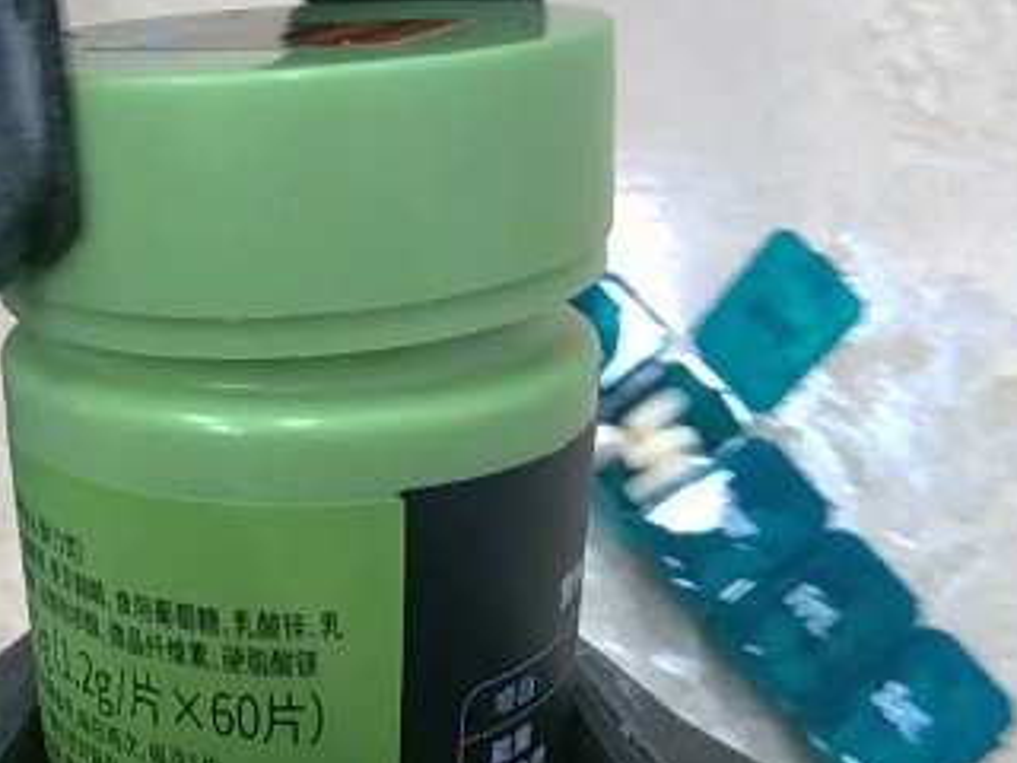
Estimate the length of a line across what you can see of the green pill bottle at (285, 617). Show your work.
Real size ≈ 4.4 cm
Edge pixels: (28, 603), (574, 634)
Size in the image = √((574 - 28)² + (634 - 603)²) = 547 px
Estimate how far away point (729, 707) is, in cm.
30.1
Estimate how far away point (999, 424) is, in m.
0.310
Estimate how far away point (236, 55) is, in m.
0.084
